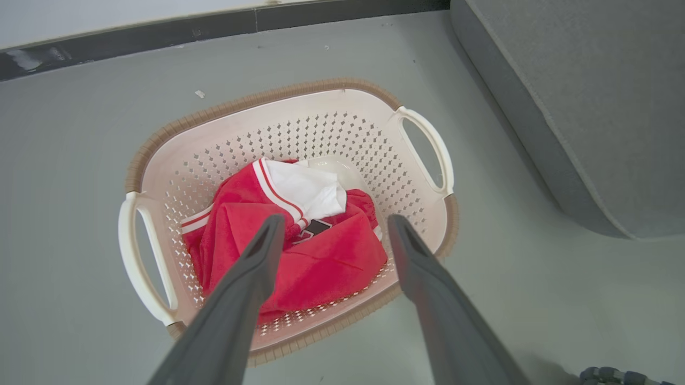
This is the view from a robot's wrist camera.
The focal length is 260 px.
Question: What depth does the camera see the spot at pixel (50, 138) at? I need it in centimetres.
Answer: 34.7 cm.

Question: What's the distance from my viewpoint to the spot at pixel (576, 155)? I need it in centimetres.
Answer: 37.6 cm.

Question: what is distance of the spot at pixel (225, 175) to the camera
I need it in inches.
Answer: 12.7 in.

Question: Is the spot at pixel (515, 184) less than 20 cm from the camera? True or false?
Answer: False.

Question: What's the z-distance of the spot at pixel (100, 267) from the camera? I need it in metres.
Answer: 0.312 m.

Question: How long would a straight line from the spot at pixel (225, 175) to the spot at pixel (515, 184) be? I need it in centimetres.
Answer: 49.7 cm.

